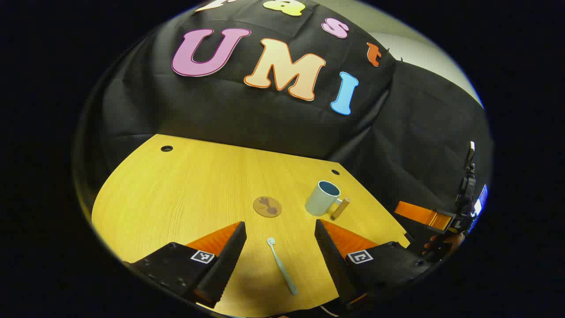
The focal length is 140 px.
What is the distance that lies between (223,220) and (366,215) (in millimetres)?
474

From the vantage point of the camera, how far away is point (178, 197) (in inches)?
10.52

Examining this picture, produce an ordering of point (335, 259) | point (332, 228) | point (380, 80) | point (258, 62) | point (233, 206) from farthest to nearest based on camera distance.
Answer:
1. point (380, 80)
2. point (258, 62)
3. point (233, 206)
4. point (332, 228)
5. point (335, 259)

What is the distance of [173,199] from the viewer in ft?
0.84

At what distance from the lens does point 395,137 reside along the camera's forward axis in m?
0.70

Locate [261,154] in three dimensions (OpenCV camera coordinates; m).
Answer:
(-0.094, -0.041, 0.651)

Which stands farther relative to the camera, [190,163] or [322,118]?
[322,118]

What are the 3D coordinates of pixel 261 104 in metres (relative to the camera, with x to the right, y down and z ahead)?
(-0.087, -0.284, 0.562)

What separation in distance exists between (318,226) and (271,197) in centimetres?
27.4

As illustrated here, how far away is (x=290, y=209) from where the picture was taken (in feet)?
1.23

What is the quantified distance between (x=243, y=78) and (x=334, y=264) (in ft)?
2.10

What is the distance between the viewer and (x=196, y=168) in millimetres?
394

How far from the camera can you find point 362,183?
3.010 ft

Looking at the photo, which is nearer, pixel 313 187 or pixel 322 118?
pixel 313 187

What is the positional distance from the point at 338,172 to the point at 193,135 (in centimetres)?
77.7

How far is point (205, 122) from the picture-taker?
1.738 feet

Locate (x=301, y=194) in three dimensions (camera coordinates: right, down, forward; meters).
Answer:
(0.065, 0.121, 0.456)

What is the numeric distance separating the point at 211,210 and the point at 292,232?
0.20 meters

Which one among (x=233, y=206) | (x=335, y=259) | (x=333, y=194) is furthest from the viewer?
(x=333, y=194)

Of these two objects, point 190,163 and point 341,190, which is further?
point 341,190

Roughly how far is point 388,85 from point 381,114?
0.983 feet

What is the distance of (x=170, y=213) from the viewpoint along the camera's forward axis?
0.716ft

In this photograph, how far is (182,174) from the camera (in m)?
0.35
